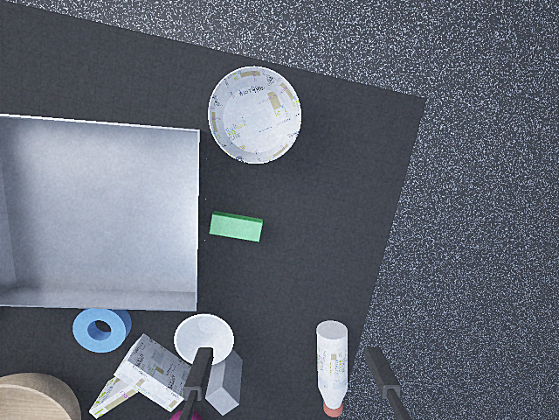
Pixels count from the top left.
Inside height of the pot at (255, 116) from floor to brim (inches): 1.6 inches
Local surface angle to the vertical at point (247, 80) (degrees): 18°
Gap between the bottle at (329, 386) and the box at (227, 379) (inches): 4.5 inches
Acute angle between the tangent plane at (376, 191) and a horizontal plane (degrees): 0°
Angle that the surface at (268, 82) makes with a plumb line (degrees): 18°
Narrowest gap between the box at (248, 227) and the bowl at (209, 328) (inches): 4.2 inches
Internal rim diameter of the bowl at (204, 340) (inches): 2.9 inches
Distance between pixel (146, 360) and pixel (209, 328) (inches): 3.5 inches
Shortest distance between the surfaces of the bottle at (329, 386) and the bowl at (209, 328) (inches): 4.8 inches
